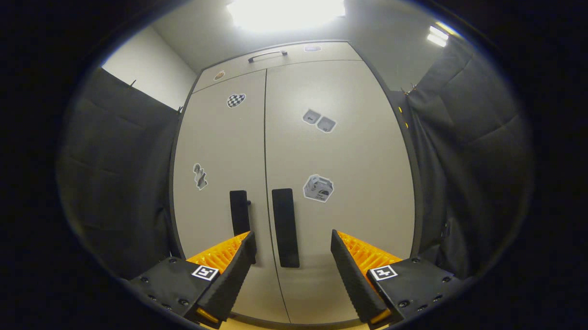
### Work out how far the tall pale-grey double-door shoe cabinet near <294, 150> is from the camera's viewpoint. Report lengths in meters.
It's roughly 0.256 meters from the lens.

### Work out how far point <180, 140> is from the camera's viewpoint. Report lengths in meters.
It's roughly 0.323 meters from the lens.

### Work out how far point <346, 142> is from the camera's viewpoint. Report lengths in meters.
It's roughly 0.242 meters from the lens.

